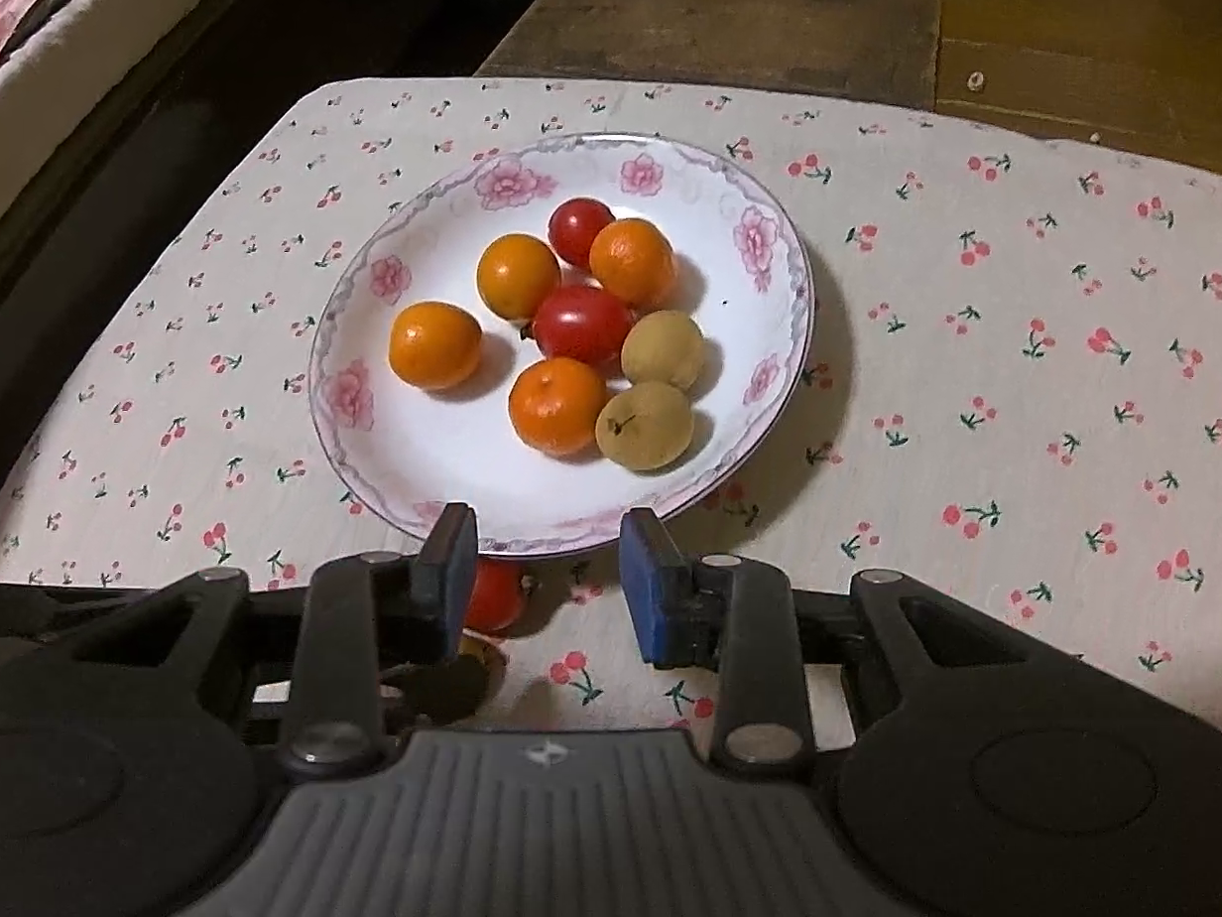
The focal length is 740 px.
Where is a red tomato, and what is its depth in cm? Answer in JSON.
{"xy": [579, 219], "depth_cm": 28.6}
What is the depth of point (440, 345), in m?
0.269
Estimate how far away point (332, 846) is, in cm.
4.4
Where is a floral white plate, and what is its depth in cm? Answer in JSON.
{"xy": [403, 449], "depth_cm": 26.6}
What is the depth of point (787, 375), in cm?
21.7
